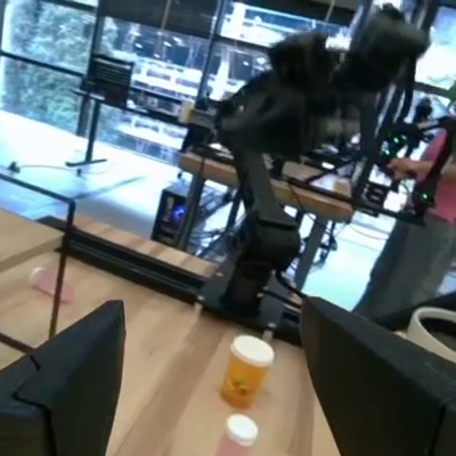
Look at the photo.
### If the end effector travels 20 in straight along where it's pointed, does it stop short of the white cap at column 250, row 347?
No

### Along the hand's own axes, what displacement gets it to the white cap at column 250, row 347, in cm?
The gripper should go 7.1 cm right, 20.5 cm down and 29.6 cm forward.

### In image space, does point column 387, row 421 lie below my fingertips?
Yes.

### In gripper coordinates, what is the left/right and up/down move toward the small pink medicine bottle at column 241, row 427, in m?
Move 0.045 m right and 0.204 m down.

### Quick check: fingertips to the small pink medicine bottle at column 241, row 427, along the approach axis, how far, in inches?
7.1 in or so.

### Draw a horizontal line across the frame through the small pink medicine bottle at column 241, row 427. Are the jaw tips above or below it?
In the frame, the jaw tips are above the small pink medicine bottle at column 241, row 427.

